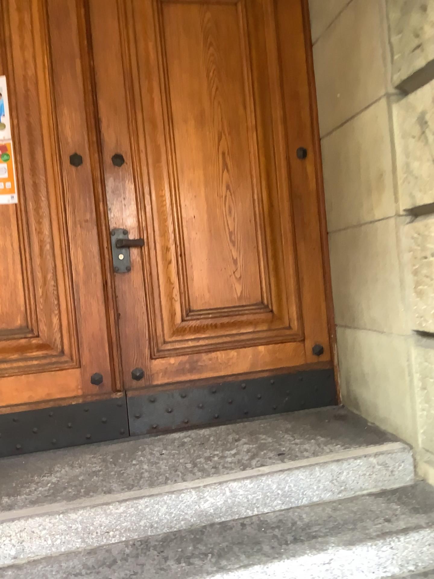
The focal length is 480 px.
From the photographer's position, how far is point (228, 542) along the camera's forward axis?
67.7 inches

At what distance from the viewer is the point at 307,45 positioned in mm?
2664

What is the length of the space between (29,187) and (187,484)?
1549mm

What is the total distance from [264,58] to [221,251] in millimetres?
1073

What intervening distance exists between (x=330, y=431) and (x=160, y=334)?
0.96 metres

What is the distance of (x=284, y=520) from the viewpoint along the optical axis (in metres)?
1.83

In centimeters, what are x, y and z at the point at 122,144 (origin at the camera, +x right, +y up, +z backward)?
(-48, 70, -245)

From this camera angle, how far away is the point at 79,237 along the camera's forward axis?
94.3 inches

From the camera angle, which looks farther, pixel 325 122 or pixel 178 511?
pixel 325 122

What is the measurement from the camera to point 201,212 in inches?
99.9

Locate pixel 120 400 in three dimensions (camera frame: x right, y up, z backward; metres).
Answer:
(-0.49, -0.59, -2.43)

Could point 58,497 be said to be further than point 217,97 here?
No

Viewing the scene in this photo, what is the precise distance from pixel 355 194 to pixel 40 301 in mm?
1617

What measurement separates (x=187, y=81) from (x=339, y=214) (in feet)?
3.47

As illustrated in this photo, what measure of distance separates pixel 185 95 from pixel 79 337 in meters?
1.36

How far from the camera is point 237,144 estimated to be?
2576 millimetres

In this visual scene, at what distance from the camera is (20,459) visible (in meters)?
2.23

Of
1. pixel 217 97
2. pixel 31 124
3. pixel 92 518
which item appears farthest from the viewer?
pixel 217 97

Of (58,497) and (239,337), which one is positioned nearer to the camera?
(58,497)

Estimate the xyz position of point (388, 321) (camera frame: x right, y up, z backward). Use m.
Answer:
(0.76, -0.17, -2.12)

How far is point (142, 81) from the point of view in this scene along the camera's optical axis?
8.09 ft

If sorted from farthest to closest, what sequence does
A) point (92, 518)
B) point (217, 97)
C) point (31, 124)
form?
point (217, 97) > point (31, 124) > point (92, 518)

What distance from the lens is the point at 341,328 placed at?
8.54 ft
